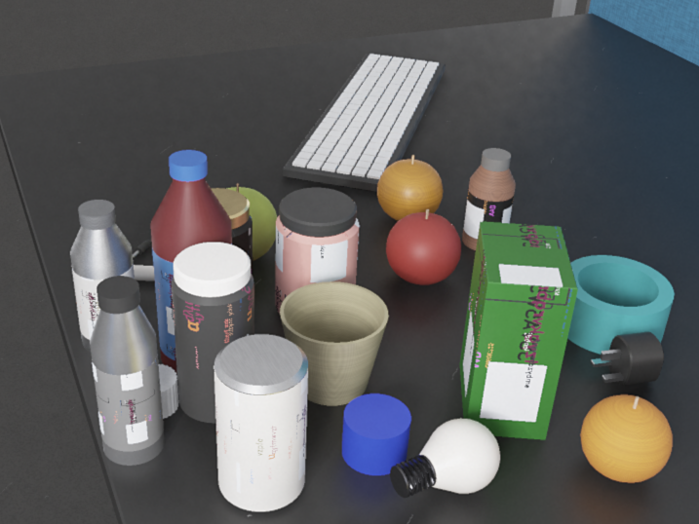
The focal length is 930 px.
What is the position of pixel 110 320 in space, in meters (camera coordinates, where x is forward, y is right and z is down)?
(0.664, -0.171, 0.042)

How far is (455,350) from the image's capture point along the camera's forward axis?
2.861ft

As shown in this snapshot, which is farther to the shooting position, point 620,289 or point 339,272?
point 620,289

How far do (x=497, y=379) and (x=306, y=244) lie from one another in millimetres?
211

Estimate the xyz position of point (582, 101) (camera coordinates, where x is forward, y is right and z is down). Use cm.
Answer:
(140.3, 35.1, -24.1)

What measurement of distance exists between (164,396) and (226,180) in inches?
16.90

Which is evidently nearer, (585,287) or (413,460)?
(413,460)

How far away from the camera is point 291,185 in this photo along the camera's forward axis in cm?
113.4

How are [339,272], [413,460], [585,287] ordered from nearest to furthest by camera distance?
[413,460] → [339,272] → [585,287]

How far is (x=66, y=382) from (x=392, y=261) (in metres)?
1.018

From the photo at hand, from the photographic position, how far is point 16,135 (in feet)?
3.986

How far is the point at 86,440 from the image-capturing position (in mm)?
1620

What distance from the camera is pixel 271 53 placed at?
1520mm

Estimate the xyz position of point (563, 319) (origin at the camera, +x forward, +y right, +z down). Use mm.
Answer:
(708, 162, 44)

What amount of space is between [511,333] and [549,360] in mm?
41

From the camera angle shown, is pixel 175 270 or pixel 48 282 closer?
pixel 175 270

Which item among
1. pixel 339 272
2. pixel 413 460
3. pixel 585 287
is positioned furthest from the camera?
pixel 585 287

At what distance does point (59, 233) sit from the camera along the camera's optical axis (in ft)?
3.329

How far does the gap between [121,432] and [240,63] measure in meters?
0.884

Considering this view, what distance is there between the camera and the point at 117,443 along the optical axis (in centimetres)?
71.6

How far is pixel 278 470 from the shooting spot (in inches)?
26.37

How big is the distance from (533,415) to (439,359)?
0.407 feet

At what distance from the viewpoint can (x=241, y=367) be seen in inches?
25.34
